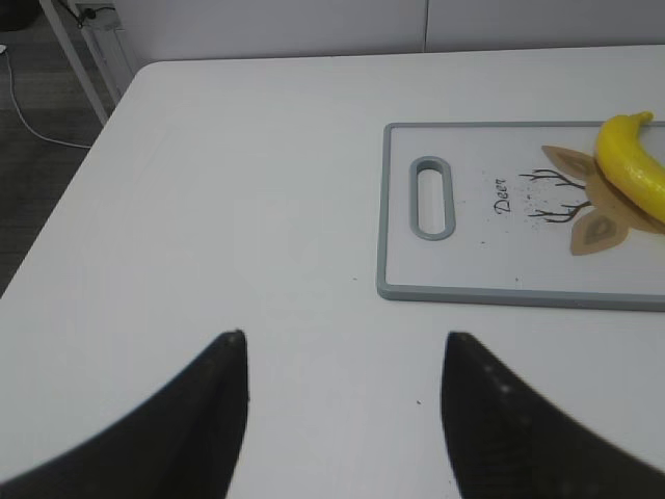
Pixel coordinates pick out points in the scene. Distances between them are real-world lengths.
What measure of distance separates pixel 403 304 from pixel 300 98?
0.318m

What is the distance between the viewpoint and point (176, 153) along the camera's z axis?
565 mm

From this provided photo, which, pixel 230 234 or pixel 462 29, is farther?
pixel 462 29

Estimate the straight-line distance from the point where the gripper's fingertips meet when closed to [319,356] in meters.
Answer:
0.274

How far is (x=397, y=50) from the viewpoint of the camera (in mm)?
678

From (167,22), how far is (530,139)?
47.7 cm

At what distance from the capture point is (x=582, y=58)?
2.055ft

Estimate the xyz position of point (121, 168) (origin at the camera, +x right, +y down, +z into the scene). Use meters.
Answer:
(-0.232, -0.071, 0.554)

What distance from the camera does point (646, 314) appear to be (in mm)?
390

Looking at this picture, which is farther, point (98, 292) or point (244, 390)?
point (98, 292)

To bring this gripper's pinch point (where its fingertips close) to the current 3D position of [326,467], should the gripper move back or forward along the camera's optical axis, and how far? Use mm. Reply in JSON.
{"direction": "forward", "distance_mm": 213}

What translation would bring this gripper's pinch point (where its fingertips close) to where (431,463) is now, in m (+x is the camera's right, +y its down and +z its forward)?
(0.059, 0.115, 0.210)

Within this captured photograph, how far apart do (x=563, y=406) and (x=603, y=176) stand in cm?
23.8

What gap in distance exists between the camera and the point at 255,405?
364mm

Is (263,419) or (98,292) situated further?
(98,292)

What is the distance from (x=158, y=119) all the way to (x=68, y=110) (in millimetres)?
1547

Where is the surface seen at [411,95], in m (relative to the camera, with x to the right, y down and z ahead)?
(0.090, -0.165, 0.605)

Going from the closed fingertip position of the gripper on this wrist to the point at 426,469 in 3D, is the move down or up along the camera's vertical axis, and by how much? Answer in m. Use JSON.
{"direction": "down", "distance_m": 0.118}

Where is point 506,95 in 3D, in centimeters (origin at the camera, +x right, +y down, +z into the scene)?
(19.6, -16.0, 58.9)

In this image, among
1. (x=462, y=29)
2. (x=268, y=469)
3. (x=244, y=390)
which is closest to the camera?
(x=244, y=390)

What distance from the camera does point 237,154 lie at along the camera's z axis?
0.556m

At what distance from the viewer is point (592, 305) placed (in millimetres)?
397

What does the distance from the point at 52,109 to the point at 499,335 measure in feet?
6.600

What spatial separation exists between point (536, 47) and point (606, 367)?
453 mm

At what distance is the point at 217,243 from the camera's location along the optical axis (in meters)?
0.470

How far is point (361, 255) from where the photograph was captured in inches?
17.66

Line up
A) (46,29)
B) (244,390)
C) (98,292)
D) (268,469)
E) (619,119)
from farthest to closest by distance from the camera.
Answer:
1. (46,29)
2. (619,119)
3. (98,292)
4. (268,469)
5. (244,390)
